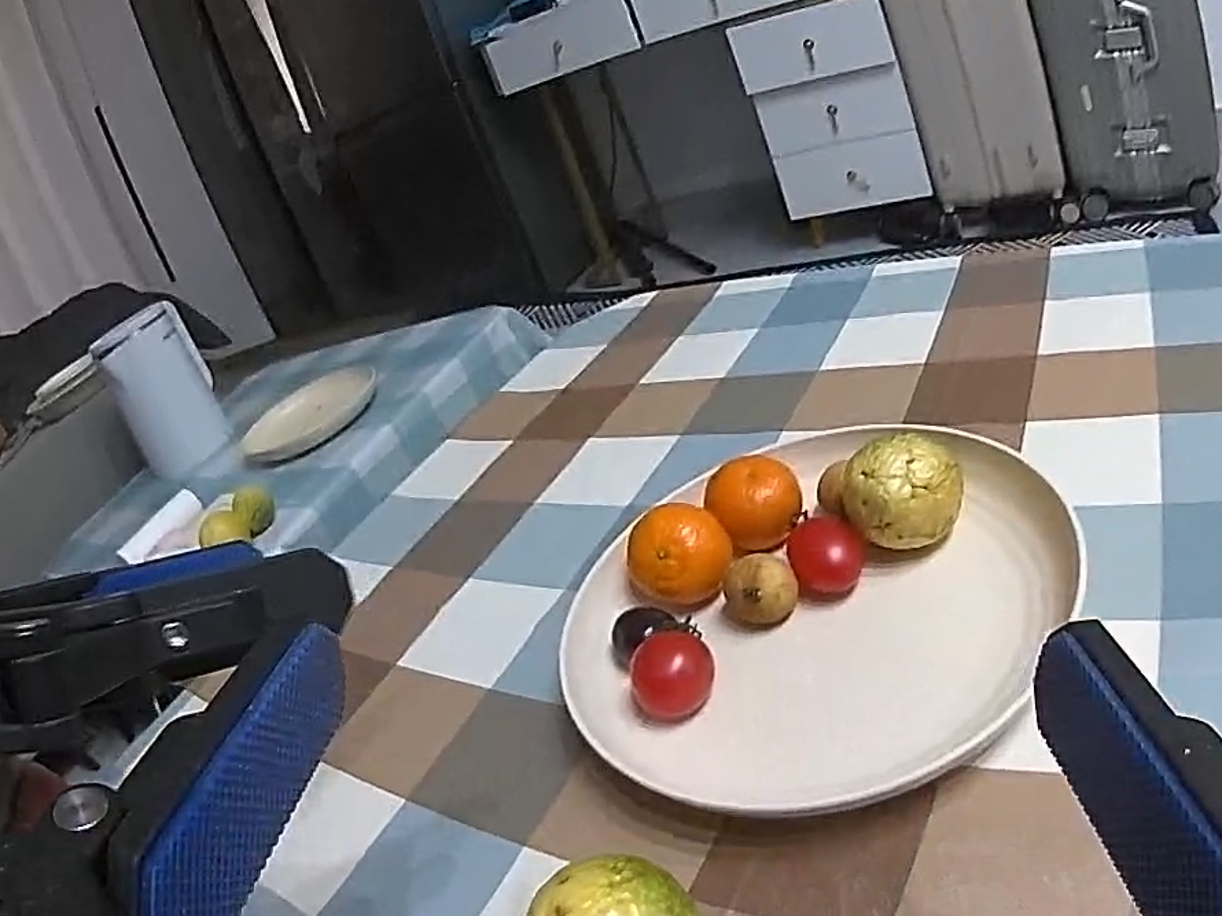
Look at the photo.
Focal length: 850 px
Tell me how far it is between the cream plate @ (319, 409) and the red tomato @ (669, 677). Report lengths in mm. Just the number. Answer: 847
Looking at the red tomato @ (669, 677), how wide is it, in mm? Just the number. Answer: 30
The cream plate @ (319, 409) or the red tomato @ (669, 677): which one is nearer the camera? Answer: red tomato
